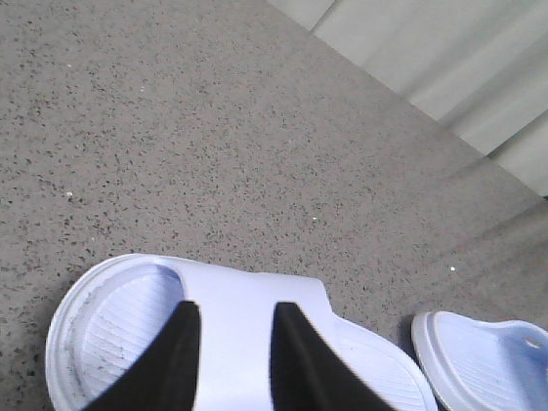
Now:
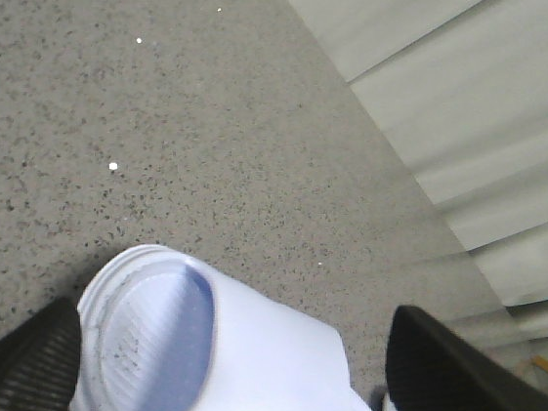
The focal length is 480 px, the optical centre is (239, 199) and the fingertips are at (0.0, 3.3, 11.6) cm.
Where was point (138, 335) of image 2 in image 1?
[121, 342]
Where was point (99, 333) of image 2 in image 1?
[71, 353]
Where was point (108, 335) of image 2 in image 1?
[86, 351]
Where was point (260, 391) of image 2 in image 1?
[245, 359]
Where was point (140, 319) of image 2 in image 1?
[119, 328]
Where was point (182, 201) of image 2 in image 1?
[149, 205]
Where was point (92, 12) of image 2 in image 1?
[14, 54]
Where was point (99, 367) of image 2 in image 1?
[78, 383]
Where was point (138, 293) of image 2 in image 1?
[110, 304]
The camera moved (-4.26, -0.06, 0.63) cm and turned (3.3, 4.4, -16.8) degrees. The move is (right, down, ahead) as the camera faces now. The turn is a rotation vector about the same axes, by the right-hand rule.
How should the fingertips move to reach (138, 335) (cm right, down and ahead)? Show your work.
Match in image 1: (121, 342)
Lens distortion: small
Without the rotation = (121, 342) rotated by (-3.3, -4.4, 16.8) degrees = (37, 329)
Disparity in x = 37 − 138 = -101 px
Pixels from centre = 37 − 239 = -202 px
Depth = (focal length × move right − pixels from centre × move ahead) ÷ disparity = (480 × (-4.26) − (-202) × 0.63) ÷ (-101) = (-2044.8 − (-127.26)) ÷ (-101) = -1917.54 ÷ (-101) = 19.0 cm
Right of the camera = (x − centre x) × depth ÷ focal length = (138 − 239) × 19.0 ÷ 480 = -4.0 cm
Down from the camera = (y − centre y) × depth ÷ focal length = (335 − 199) × 19.0 ÷ 480 = 5.4 cm
From the fingertips = (right, down, depth) − fingertips = (-4.0, 5.4, 19.0) − (0.0, 3.3, 11.6) = (-4.0, 2.1, 7.4) cm
Would closing now pinch that exact spot? no
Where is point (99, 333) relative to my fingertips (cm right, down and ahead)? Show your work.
Match in image 1: (71, 353)
Lens distortion: small
Without the rotation = (71, 353) rotated by (-3.3, -4.4, 16.8) degrees = (-19, 325)
Disparity in x = -19 − 99 = -118 px
Pixels from centre = -19 − 239 = -258 px
Depth = (focal length × move right − pixels from centre × move ahead) ÷ disparity = (480 × (-4.26) − (-258) × 0.63) ÷ (-118) = (-2044.8 − (-162.54)) ÷ (-118) = -1882.26 ÷ (-118) = 16.0 cm
Right of the camera = (x − centre x) × depth ÷ focal length = (99 − 239) × 16.0 ÷ 480 = -4.7 cm
Down from the camera = (y − centre y) × depth ÷ focal length = (333 − 199) × 16.0 ÷ 480 = 4.5 cm
From the fingertips = (right, down, depth) − fingertips = (-4.7, 4.5, 16.0) − (0.0, 3.3, 11.6) = (-4.7, 1.2, 4.4) cm
Would closing now pinch that exact spot? no
